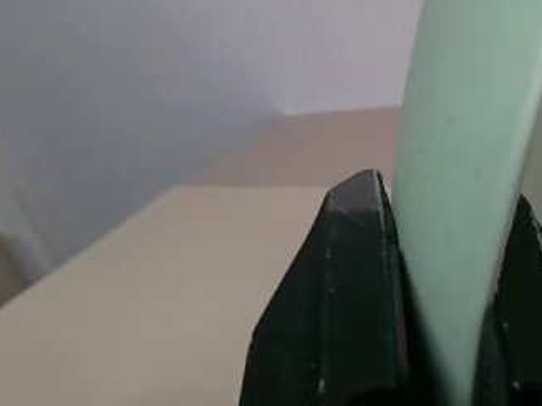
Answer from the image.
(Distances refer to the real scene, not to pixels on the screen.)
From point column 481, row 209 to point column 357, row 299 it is 1.4 centimeters.
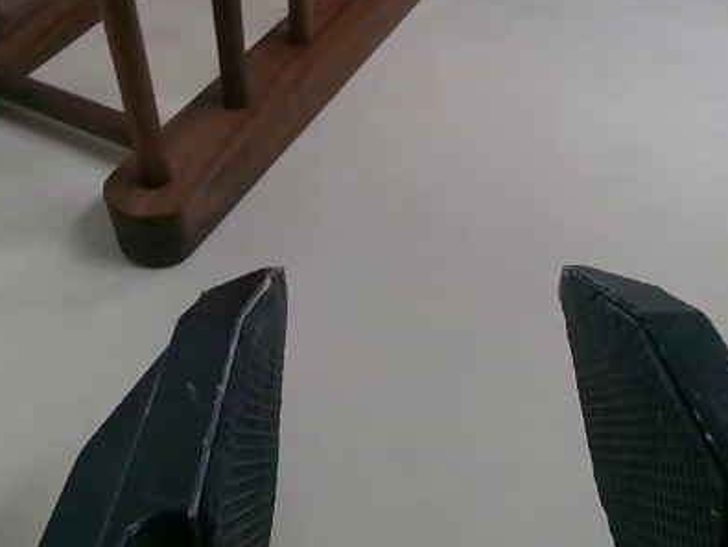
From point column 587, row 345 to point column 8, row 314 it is 14.4 centimeters.
